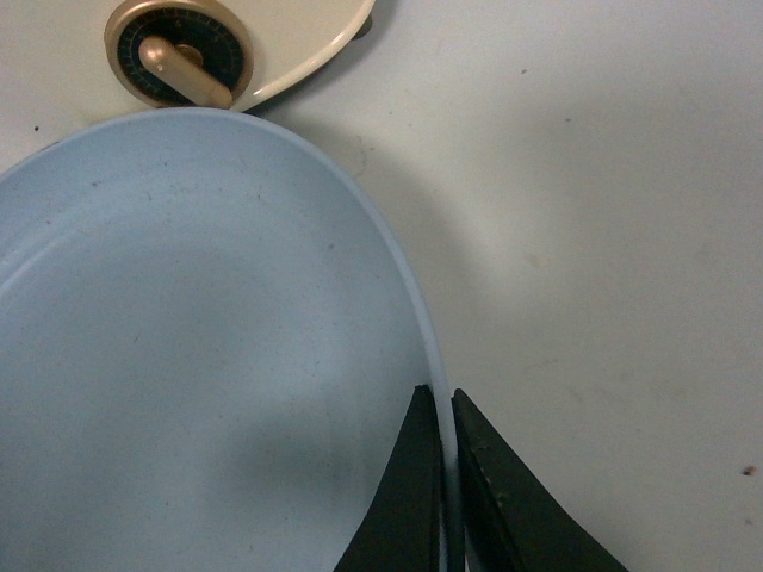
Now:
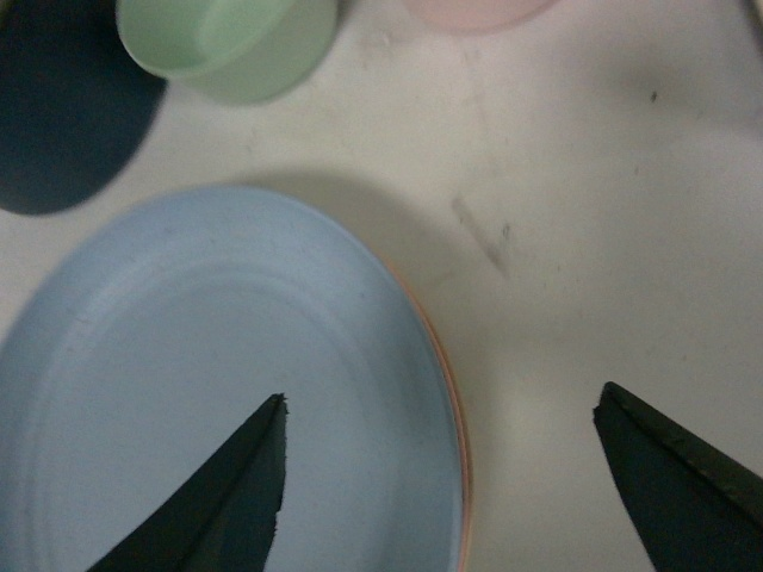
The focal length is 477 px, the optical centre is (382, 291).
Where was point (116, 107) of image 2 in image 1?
out of view
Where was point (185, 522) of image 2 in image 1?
on the gripper
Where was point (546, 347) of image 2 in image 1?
out of view
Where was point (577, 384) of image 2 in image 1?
out of view
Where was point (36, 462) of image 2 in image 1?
out of view
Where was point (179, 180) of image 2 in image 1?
out of view
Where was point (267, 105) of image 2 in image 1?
out of view
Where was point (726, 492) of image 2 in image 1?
on the gripper
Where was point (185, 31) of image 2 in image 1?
out of view
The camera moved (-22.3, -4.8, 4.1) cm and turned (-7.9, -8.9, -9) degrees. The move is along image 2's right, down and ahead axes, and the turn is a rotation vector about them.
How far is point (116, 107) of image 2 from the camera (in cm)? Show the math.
Match in image 1: out of view, so can't triangulate
Depth ~ 26.2 cm
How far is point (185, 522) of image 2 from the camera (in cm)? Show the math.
Match in image 1: it moves with the camera, so can't triangulate
Depth ~ 6.9 cm
